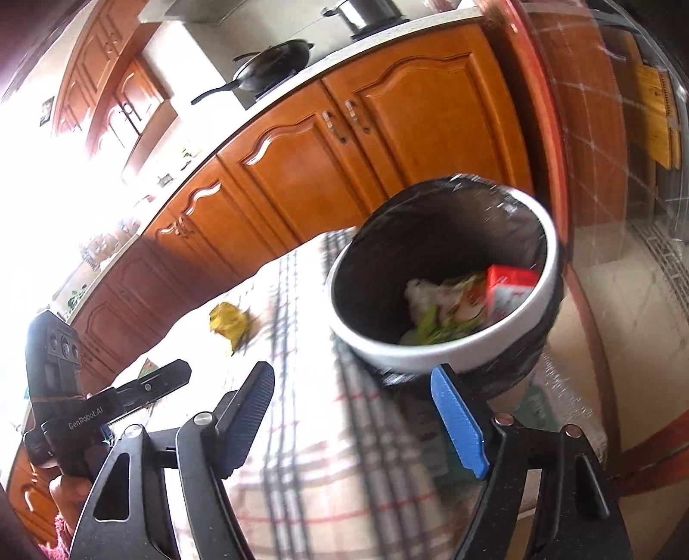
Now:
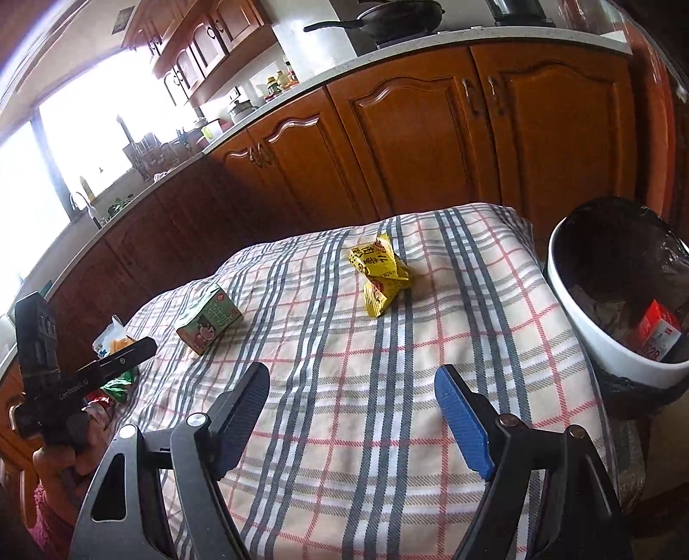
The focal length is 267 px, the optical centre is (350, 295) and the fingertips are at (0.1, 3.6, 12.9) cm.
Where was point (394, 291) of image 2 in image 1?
[238, 335]
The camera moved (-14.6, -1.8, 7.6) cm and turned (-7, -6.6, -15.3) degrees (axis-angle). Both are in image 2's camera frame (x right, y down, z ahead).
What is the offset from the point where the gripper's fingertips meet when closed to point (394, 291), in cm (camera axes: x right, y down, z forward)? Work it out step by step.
In image 1: (238, 335)
Lens distortion: too large to triangulate
Depth by eye ≈ 23.0 cm
Right of the camera = (x - centre x) × depth / focal length = (394 - 350) × 23.0 / 267 = 3.8 cm
Down from the camera = (y - centre y) × depth / focal length = (291 - 295) × 23.0 / 267 = -0.3 cm
Offset = (right, down, depth) - fingertips = (3.8, -0.3, 23.0) - (0.1, 3.6, 12.9) = (3.7, -3.9, 10.1) cm
Between the fingers? no
